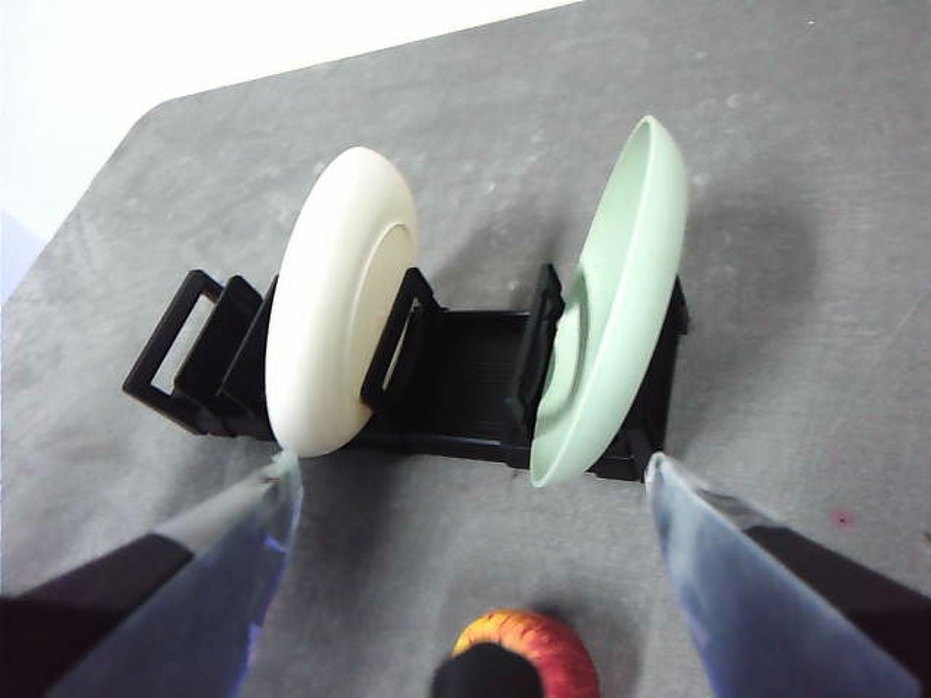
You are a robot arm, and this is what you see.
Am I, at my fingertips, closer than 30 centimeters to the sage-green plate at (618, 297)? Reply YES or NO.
YES
